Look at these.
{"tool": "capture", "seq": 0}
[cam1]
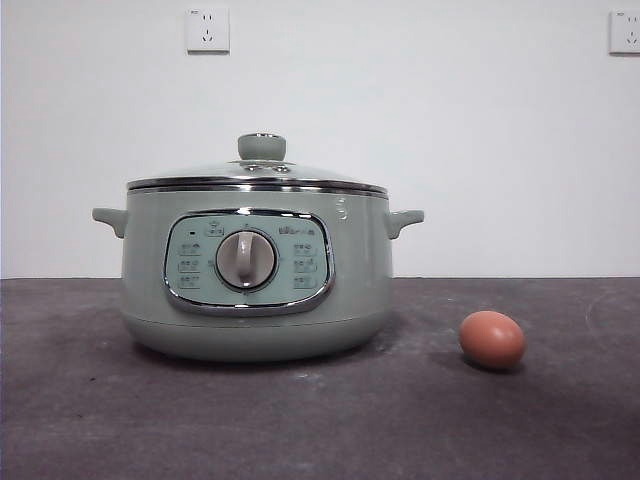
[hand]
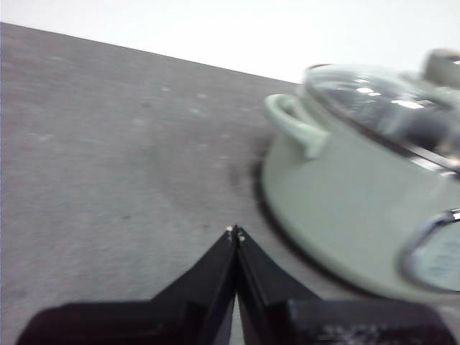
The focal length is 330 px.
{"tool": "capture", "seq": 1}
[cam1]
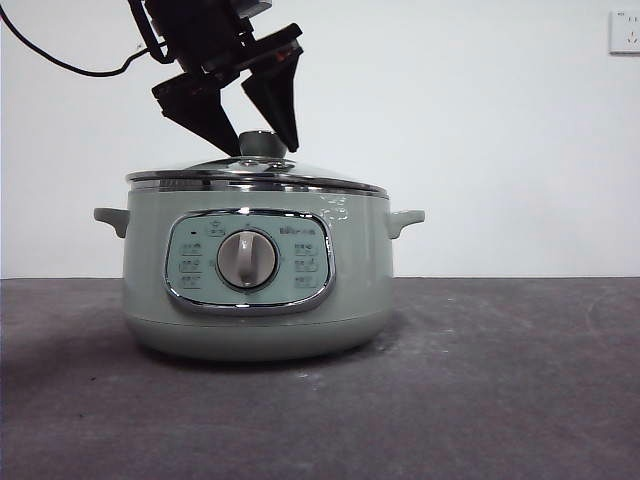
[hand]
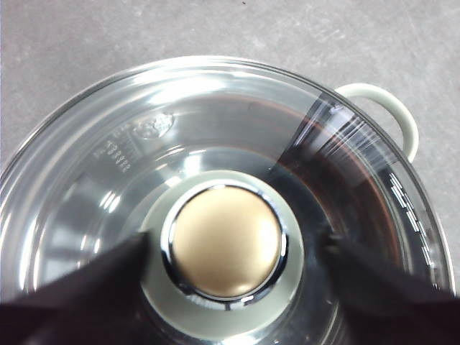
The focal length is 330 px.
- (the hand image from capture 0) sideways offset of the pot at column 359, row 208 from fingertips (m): right by 0.094
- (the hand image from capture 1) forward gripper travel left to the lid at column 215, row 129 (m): 0.101
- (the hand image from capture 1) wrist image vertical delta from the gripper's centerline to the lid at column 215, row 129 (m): up by 0.022
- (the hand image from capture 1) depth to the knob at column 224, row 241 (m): 0.124
